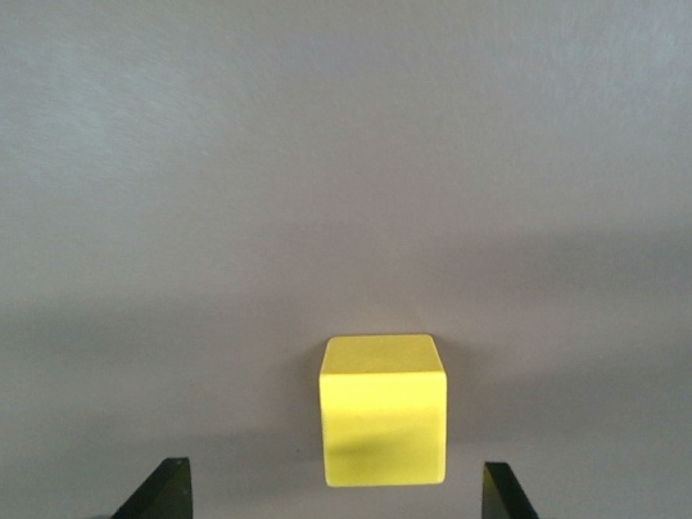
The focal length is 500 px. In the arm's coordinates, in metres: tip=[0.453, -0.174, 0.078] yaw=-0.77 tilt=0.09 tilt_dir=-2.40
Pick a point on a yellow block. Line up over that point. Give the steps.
Yellow block: at (384, 388)
Going straight down, the gripper lands at: (346, 429)
Error right in the image ≈ 0.014 m
Error up in the image ≈ 0.017 m
Image right, in the arm's axes = (cos(yaw), sin(yaw)) = (cos(-0.77), sin(-0.77)) = (0.718, -0.696)
Image up, in the arm's axes = (-sin(yaw), cos(yaw)) = (0.696, 0.718)
Move = error right × image right + error up × image up = 0.014 × (0.718, -0.696) + 0.017 × (0.696, 0.718) = (0.022, 0.002) m
Target = tip + move = (0.453, -0.174) + (0.022, 0.002) = (0.475, -0.172) m
Length of the move = √(0.022² + 0.002²) = 0.022 m
Lined up before the move (within 0.02 m)? 0.022 ≥ 0.02, so no
